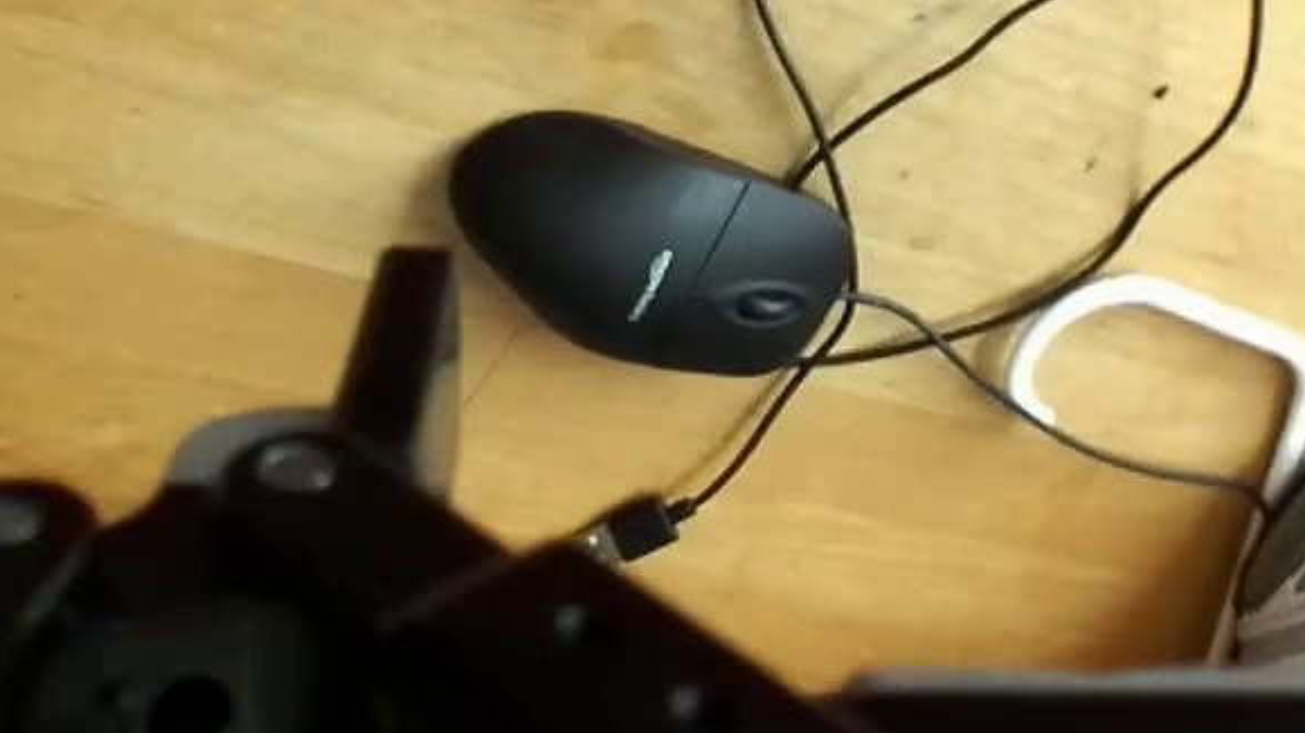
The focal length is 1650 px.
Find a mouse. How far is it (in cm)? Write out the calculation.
Position in the image: (640, 239)
Edge pixels: (447, 175), (826, 318)
Size in pixels = √((826 − 447)² + (318 − 175)²) = 405 px
Actual size ≈ 10.5 cm
Distance from the camera = focal length × actual size ÷ size in pixels = 1650 × 10.5 ÷ 405 = 42.8 cm
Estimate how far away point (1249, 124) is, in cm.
45.2
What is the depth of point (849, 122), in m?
0.43
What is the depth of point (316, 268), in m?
0.43
